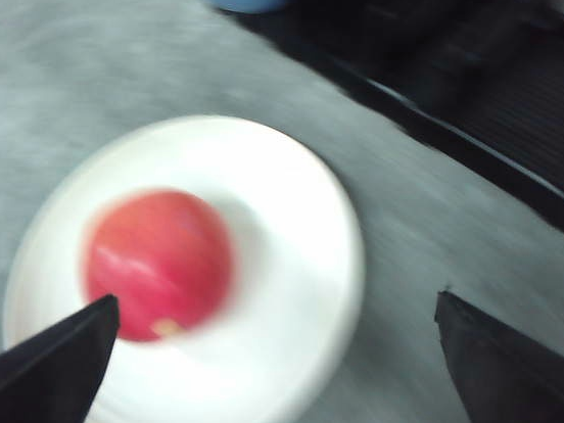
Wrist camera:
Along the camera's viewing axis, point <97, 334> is 4.1 inches out.
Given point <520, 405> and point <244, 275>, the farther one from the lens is point <244, 275>.
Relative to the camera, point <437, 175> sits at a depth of 10.6 inches.
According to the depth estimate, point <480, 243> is 9.7 inches from the camera.
